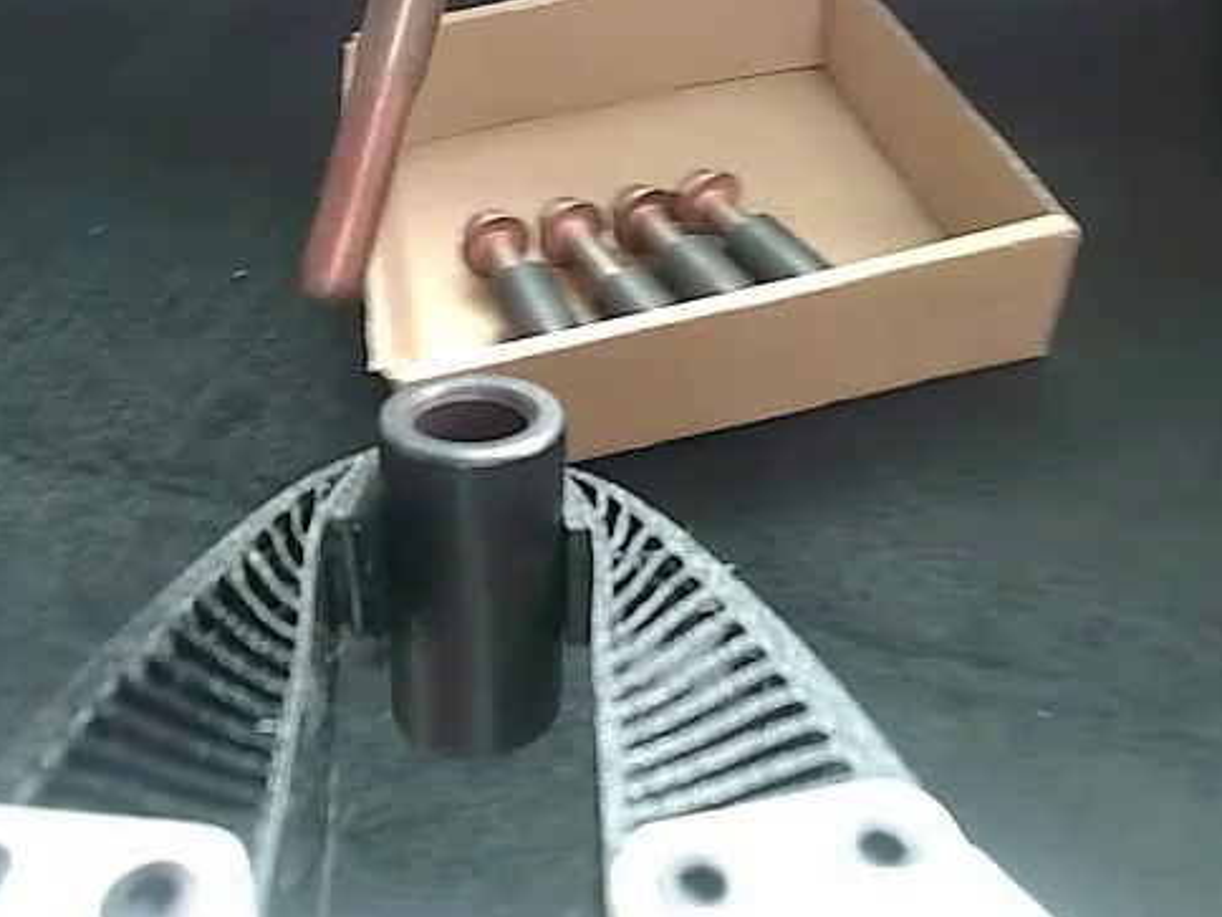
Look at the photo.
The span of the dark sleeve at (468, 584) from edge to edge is 2.0 cm.
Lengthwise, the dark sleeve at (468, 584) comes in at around 4.2 cm.
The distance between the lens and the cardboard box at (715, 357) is 26.0 cm.
